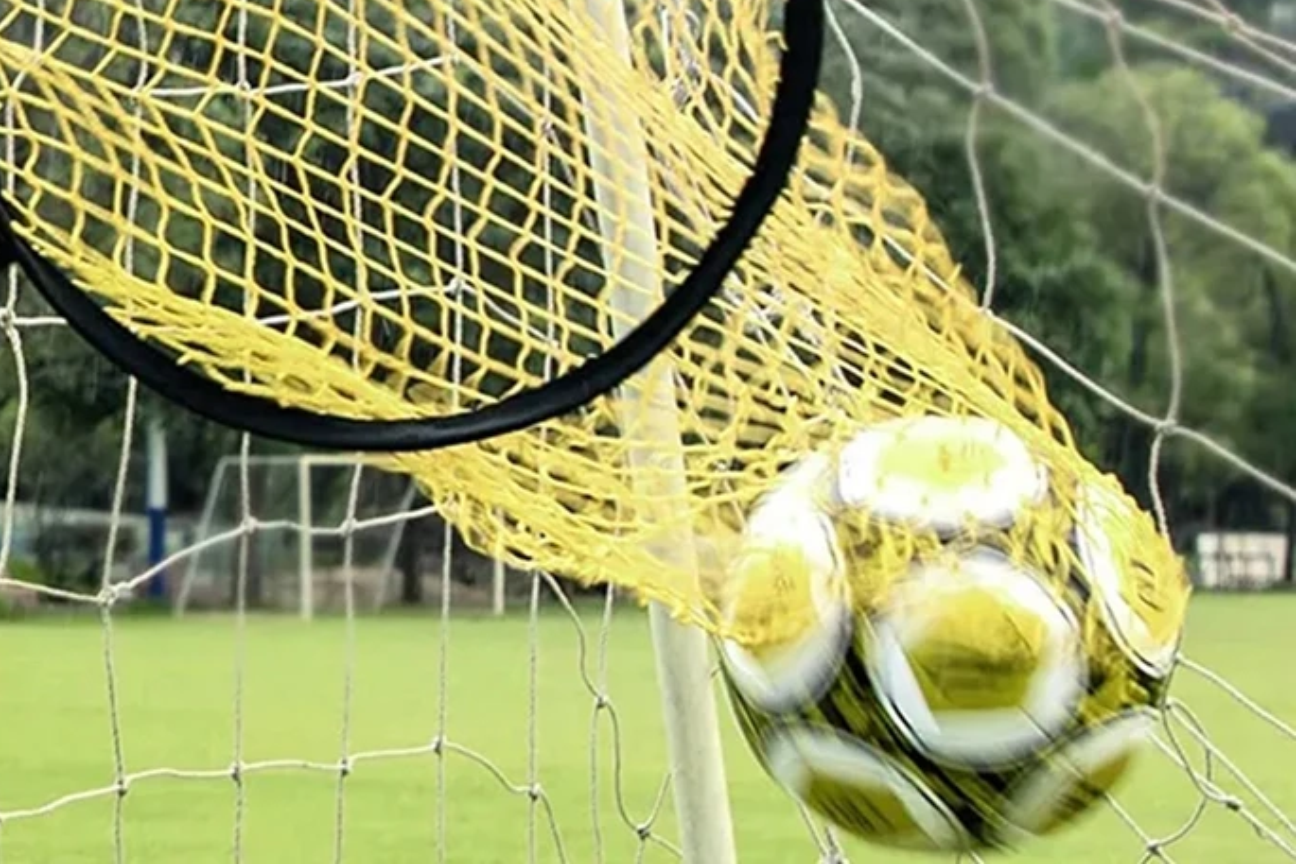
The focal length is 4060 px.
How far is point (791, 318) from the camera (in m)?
2.258
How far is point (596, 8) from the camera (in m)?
2.249
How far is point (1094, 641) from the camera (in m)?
2.100
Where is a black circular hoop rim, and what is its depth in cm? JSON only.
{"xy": [545, 392], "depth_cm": 188.4}
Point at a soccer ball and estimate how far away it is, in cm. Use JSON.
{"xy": [948, 632], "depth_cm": 208.1}
